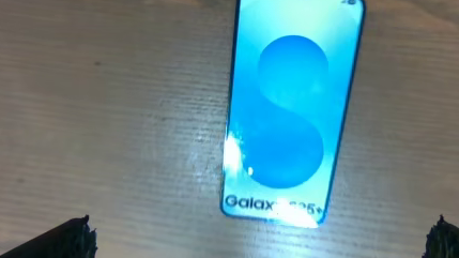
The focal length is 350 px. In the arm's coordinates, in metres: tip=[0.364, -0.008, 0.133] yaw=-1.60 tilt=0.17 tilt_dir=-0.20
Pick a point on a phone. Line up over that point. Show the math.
Phone: pixel (299, 20)
Going straight down, the gripper lands at: (254, 112)
Gap right in the image ~ 0.025 m
Gap up in the image ~ 0.057 m
Image right, in the arm's axes = (cos(yaw), sin(yaw)) = (cos(-1.60), sin(-1.60)) = (-0.029, -1.000)
Image up, in the arm's axes = (-sin(yaw), cos(yaw)) = (1.000, -0.029)
Move = gap right * image right + gap up * image up = 0.025 * (-0.029, -1.000) + 0.057 * (1.000, -0.029) = (0.056, -0.027) m
New position = tip + move = (0.364, -0.008) + (0.056, -0.027) = (0.420, -0.035) m
Length of the move = sqrt(0.056**2 + (-0.027)**2) = 0.062 m
Already lined up (within 0.02 m)? 0.062 >= 0.02, so no
